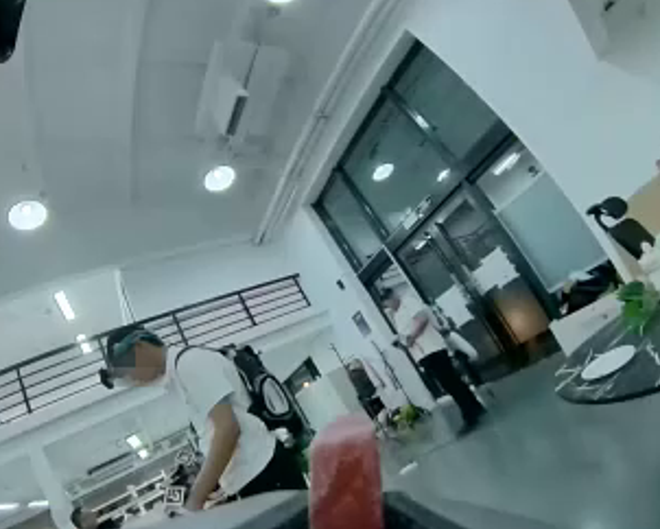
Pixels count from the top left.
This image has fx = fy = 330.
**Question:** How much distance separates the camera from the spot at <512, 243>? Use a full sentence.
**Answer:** From where the picture was taken, the spot at <512, 243> is about 392.9 centimeters away.

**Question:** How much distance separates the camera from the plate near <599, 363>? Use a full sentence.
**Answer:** From where the picture was taken, the plate near <599, 363> is about 70.7 centimeters away.

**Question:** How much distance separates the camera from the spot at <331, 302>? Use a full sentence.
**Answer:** From where the picture was taken, the spot at <331, 302> is about 632.1 centimeters away.

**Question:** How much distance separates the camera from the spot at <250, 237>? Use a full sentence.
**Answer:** From where the picture was taken, the spot at <250, 237> is about 764.3 centimeters away.

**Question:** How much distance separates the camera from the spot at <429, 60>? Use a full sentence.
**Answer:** From where the picture was taken, the spot at <429, 60> is about 436.7 centimeters away.

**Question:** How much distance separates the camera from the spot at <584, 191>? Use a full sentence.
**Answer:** From where the picture was taken, the spot at <584, 191> is about 288.5 centimeters away.

